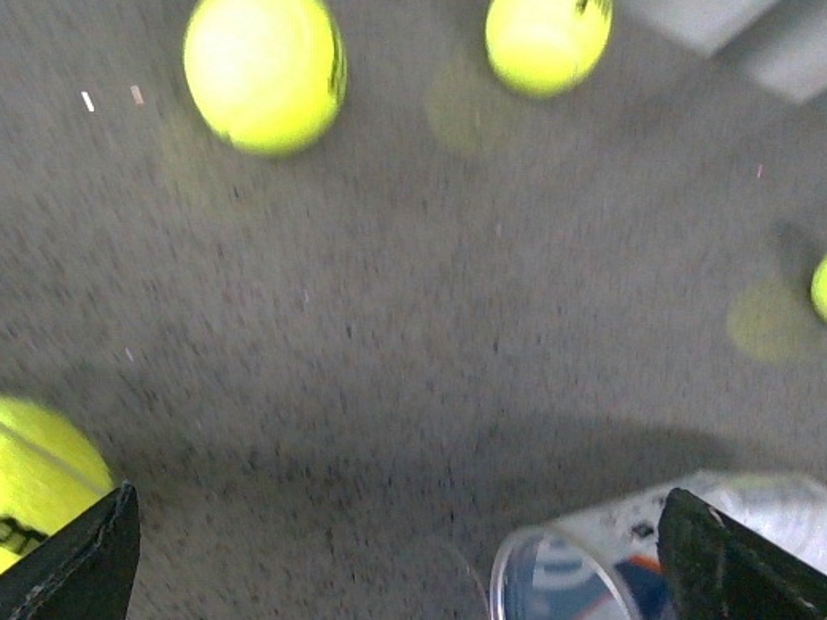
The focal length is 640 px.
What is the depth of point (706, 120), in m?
0.484
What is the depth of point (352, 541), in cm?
25.5
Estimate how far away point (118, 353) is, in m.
0.239
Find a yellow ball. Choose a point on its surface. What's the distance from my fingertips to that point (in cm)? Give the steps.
Where the fingertips would meet: at (390, 515), depth ≈ 10.2 cm
Yellow ball: at (546, 34), depth ≈ 34.3 cm
Ahead = object depth - fingertip depth = 34.3 - 10.2 = 24.1 cm
Right of the fingertips ≈ 10.6 cm
Down from the fingertips ≈ -21.1 cm
Straight-line distance = √(ahead² + right² + down²) = √(24.1² + 10.6² + (-21.1)²) = 33.7 cm
